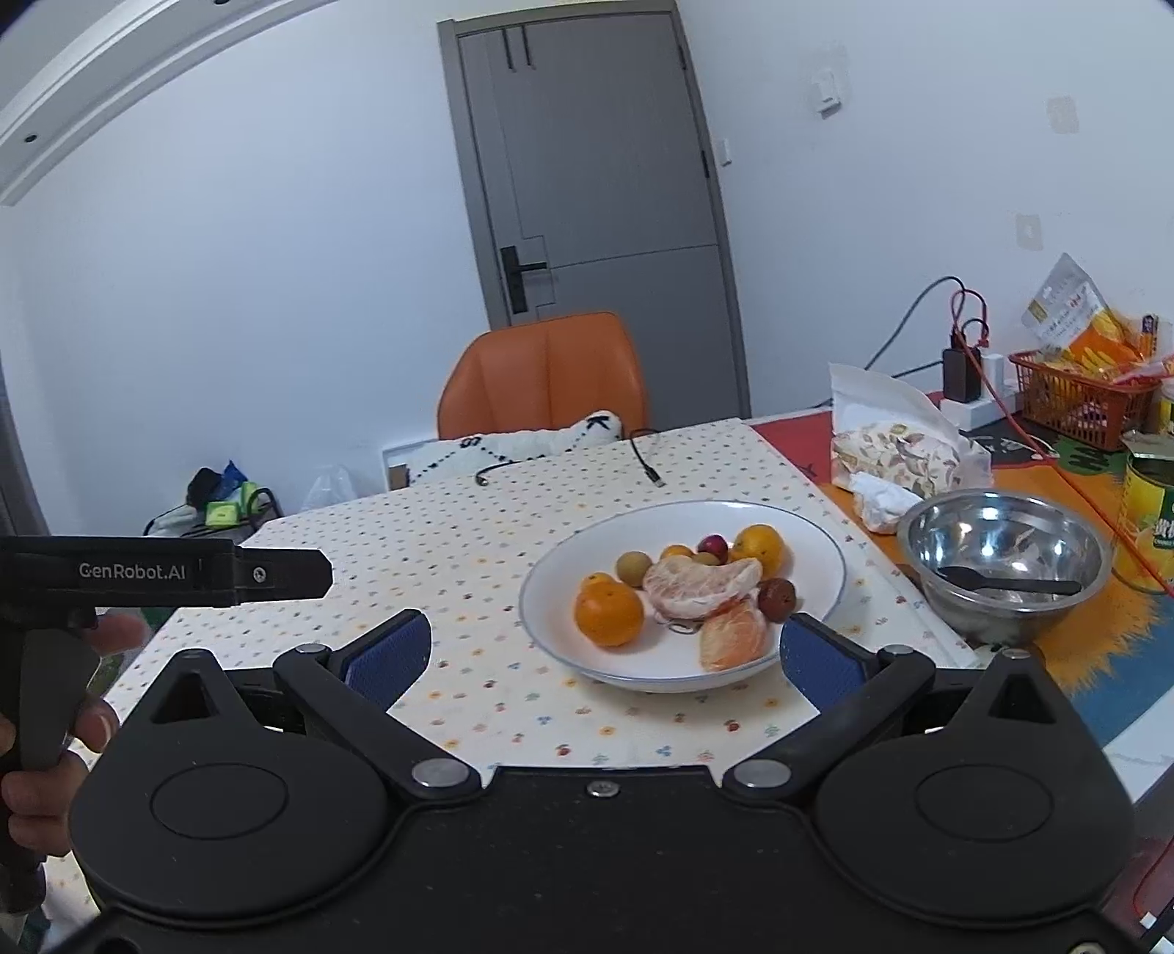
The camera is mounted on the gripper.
Depth-wise, of the greenish-brown kiwi and the black spoon, the nearer is the black spoon.
The white plate sits 40.4cm from the camera.
From where the picture was taken, the whole orange is about 32.2cm away.
The dark red jujube lies at roughly 31.9cm from the camera.
The real width of the whole orange is roughly 4.3cm.
